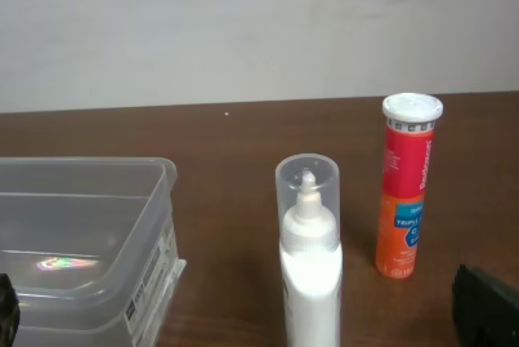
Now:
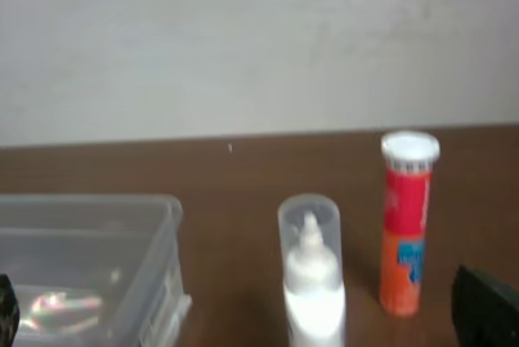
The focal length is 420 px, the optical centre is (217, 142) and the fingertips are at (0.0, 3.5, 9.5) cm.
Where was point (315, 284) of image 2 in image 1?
[312, 243]
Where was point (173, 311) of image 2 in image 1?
[167, 272]
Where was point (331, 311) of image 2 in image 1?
[328, 271]
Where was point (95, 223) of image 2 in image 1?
[90, 186]
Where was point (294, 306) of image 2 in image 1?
[290, 266]
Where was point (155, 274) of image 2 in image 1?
[148, 234]
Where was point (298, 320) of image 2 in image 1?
[293, 280]
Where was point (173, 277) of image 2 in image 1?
[167, 239]
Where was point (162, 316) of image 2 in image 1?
[156, 277]
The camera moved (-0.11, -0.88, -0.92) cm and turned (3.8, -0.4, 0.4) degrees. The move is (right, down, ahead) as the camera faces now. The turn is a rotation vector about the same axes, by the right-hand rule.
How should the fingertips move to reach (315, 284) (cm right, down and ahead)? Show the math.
In image 1: (312, 243)
Lens distortion: small
Corrected for the turn = (312, 243) rotated by (-3.8, 0.4, -0.4) degrees = (318, 272)
Disparity in y = 272 - 284 = -12 px
Pixels from centre = 272 - 142 = 130 px
Depth = (focal length · move down - pixels from centre · move ahead) / disparity = (420 · (-0.88) - 130 · (-0.92)) / (-12) = (-369.6 - (-119.6)) / (-12) = -250 / (-12) = 20.8 cm
Right of the camera = (x - centre x) · depth / focal length = (315 - 217) · 20.8 / 420 = 4.9 cm
Down from the camera = (y - centre y) · depth / focal length = (284 - 142) · 20.8 / 420 = 7.0 cm
Offset = (right, down, depth) - fingertips = (4.9, 7.0, 20.8) - (0.0, 3.5, 9.5) = (4.9, 3.5, 11.3) cm
Between the fingers? no
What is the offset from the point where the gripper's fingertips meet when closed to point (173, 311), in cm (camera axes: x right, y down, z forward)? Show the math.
In image 1: (167, 272)
Lens distortion: small
Corrected for the turn = (167, 272) rotated by (-3.8, 0.4, -0.4) degrees = (170, 303)
Disparity in y = 303 - 311 = -8 px, too small to triangulate
Estimated depth ≈ 31.1 cm
Right of the camera = (x - centre x) · depth / focal length = (173 - 217) · 31.1 / 420 = -3.3 cm
Down from the camera = (y - centre y) · depth / focal length = (311 - 142) · 31.1 / 420 = 12.5 cm
Offset = (right, down, depth) - fingertips = (-3.3, 12.5, 31.1) - (0.0, 3.5, 9.5) = (-3.3, 9.0, 21.6) cm
Between the fingers? no
